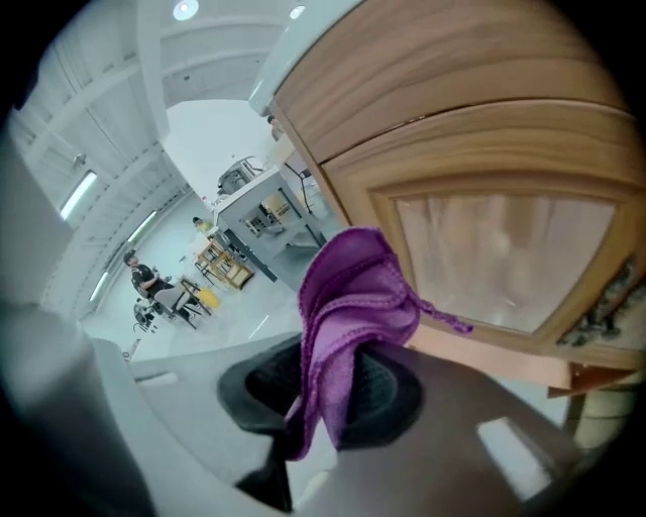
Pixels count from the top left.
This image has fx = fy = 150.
Say which is more distant from the camera: the cloth at <353, 298> or point <219, 167>.
[A] the cloth at <353, 298>
[B] point <219, 167>
B
Say which is more distant from the camera: point <202, 329> or point <218, 166>.
[A] point <202, 329>
[B] point <218, 166>
B
Say which is more distant from the camera: point <288, 356> or point <382, 277>.
[A] point <288, 356>
[B] point <382, 277>
B
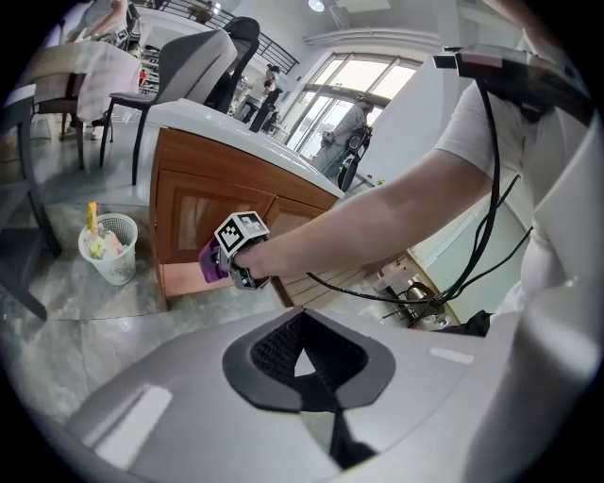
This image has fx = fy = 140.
Say which is more distant from the camera: point <307, 138> or the sink cabinet at <189, 203>.
[A] point <307, 138>
[B] the sink cabinet at <189, 203>
A
Say which is more distant from the camera: point <266, 179> or point <377, 118>.
[A] point <266, 179>
[B] point <377, 118>
B
Say which is more distant from the camera: point <427, 292> or point <174, 217>.
[A] point <427, 292>
[B] point <174, 217>
A
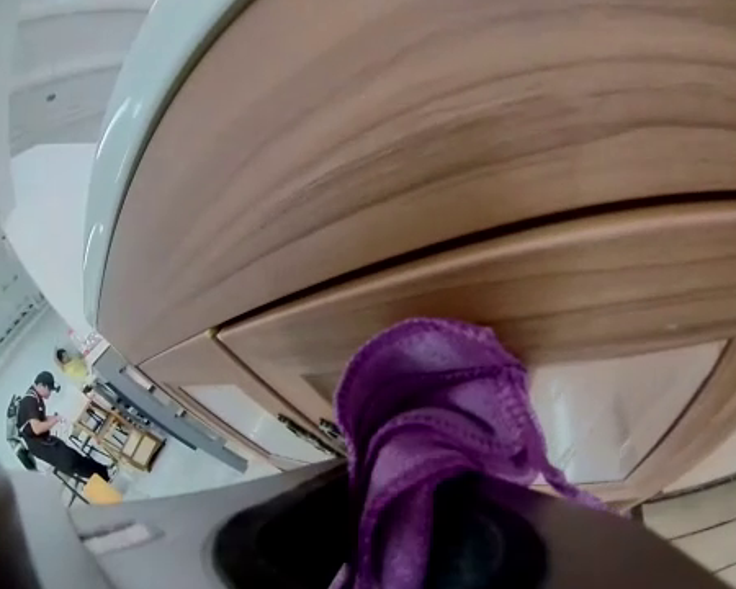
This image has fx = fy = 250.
Say which is more distant from the camera: point <458, 383> or point <231, 419>.
[A] point <231, 419>
[B] point <458, 383>
A
Say which is more distant from the camera: point <408, 331> or point <195, 452>.
[A] point <408, 331>
[B] point <195, 452>
B
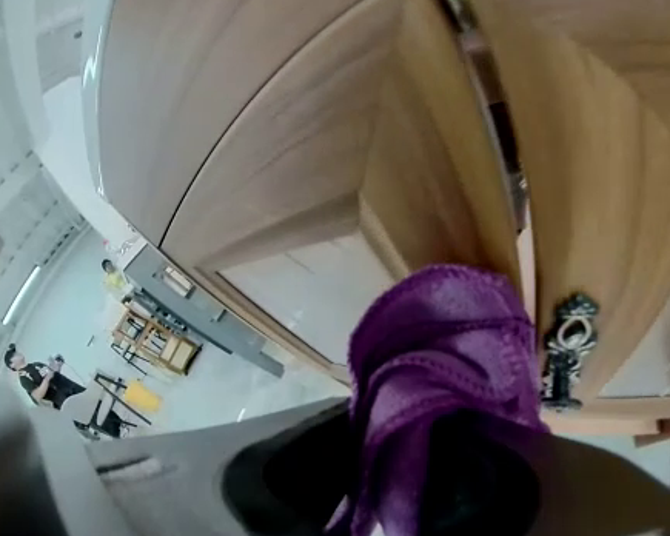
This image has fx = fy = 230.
Say which is more distant from the camera: point <242, 282> or point <311, 395>.
[A] point <242, 282>
[B] point <311, 395>
B
Say which is more distant from the camera: point <210, 404> or point <248, 90>.
[A] point <248, 90>
[B] point <210, 404>
B
